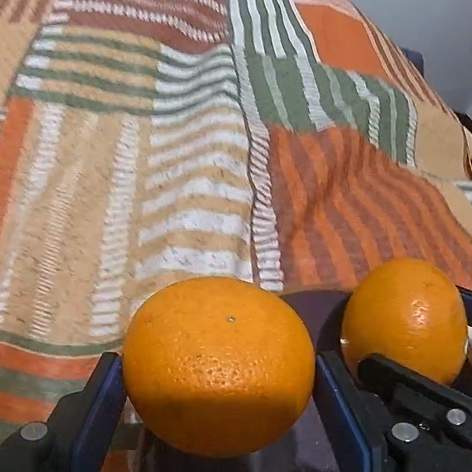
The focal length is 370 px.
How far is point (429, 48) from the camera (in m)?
1.283
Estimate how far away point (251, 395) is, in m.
0.095
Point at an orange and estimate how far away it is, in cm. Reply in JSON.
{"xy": [218, 358], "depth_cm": 9.6}
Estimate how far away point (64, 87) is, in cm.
25.2
